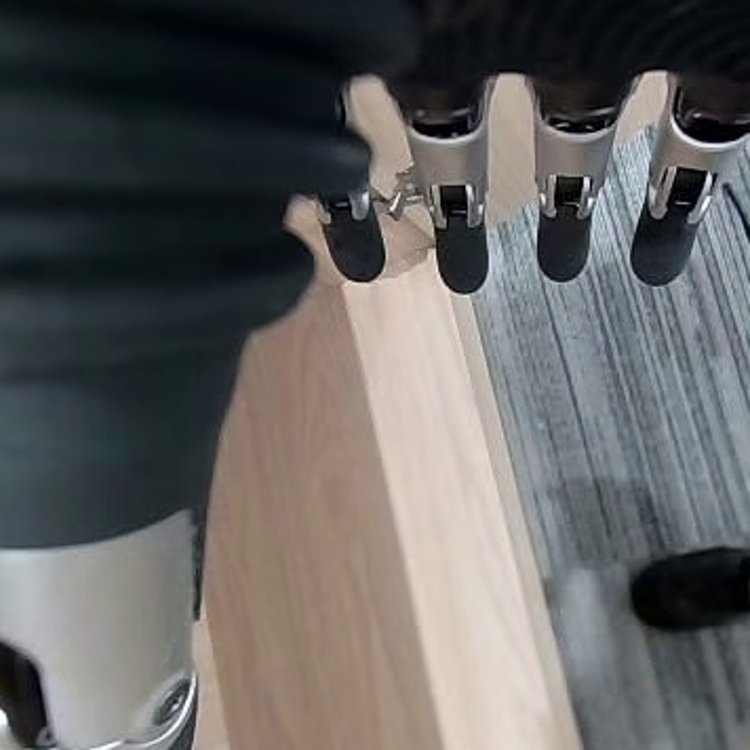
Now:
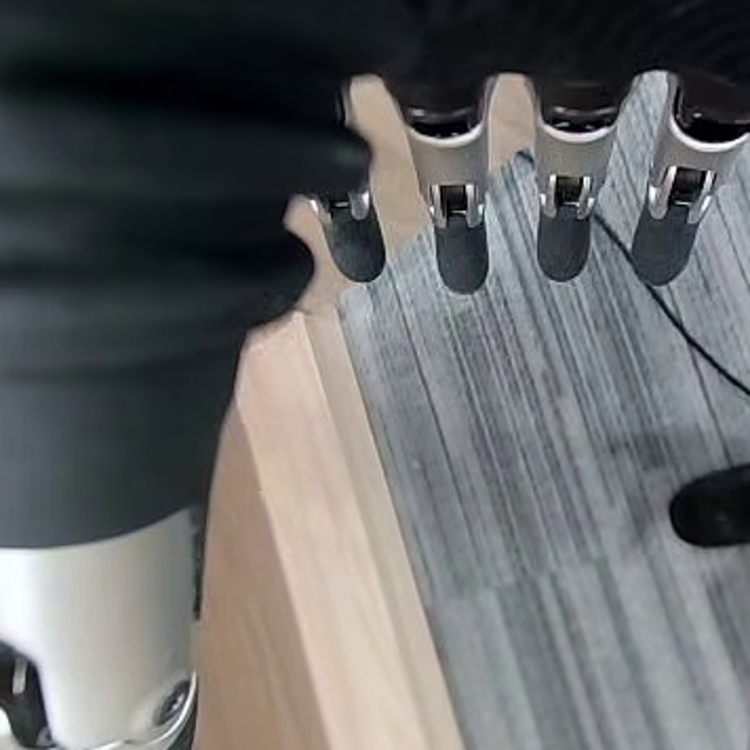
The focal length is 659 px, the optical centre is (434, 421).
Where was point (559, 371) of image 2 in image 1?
[715, 330]
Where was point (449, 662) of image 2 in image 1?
[565, 639]
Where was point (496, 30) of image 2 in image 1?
on the gripper
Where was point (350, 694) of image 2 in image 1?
[467, 663]
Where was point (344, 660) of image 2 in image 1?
[462, 625]
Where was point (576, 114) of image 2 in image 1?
on the gripper
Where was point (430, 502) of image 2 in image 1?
[555, 465]
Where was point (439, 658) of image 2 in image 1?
[553, 634]
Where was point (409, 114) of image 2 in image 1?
on the gripper
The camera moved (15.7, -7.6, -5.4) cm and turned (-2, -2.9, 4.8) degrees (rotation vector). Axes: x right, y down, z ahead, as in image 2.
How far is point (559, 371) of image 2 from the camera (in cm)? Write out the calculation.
In image 1: (715, 330)
Lens distortion: small
Corrected for the turn = (715, 330) rotated by (2, 2.9, -4.8) degrees = (747, 279)
Disparity in x = 747 − 559 = 188 px
Pixels from centre = 747 − 434 = 313 px
Depth = (focal length × move right − pixels from centre × move ahead) / disparity = (659 × 15.7 − 313 × (-5.4)) / 188 = (10346.3 − (-1690.2)) / 188 = 12036.5 / 188 = 64.0 cm
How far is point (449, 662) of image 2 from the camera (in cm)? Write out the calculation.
In image 1: (565, 639)
Lens distortion: small
Corrected for the turn = (565, 639) rotated by (2, 2.9, -4.8) degrees = (615, 603)
Disparity in x = 615 − 449 = 166 px
Pixels from centre = 615 − 434 = 181 px
Depth = (focal length × move right − pixels from centre × move ahead) / disparity = (659 × 15.7 − 181 × (-5.4)) / 166 = (10346.3 − (-977.4)) / 166 = 11323.7 / 166 = 68.2 cm
